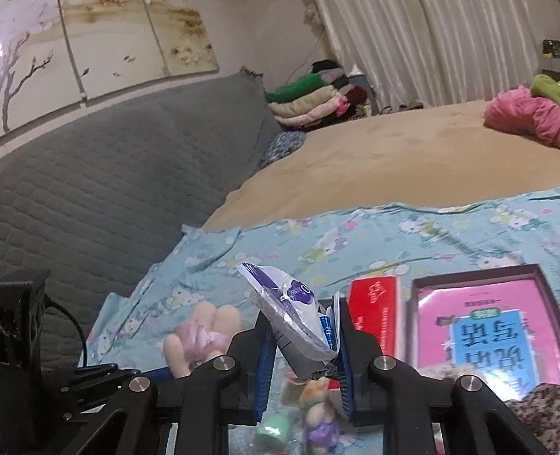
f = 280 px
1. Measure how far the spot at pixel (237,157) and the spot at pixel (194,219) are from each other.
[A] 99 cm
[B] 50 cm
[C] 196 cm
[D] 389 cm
[B] 50 cm
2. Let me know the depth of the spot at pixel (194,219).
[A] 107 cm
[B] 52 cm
[A] 107 cm
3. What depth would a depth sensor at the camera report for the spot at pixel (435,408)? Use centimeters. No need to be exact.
6 cm
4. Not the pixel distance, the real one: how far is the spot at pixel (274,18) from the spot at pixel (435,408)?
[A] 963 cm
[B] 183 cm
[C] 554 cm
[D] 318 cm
[D] 318 cm
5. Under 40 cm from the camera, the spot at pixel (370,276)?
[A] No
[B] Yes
[A] No
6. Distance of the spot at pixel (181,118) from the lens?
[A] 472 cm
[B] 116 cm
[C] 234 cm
[B] 116 cm
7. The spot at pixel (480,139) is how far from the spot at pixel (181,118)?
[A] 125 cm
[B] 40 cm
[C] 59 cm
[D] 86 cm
[A] 125 cm
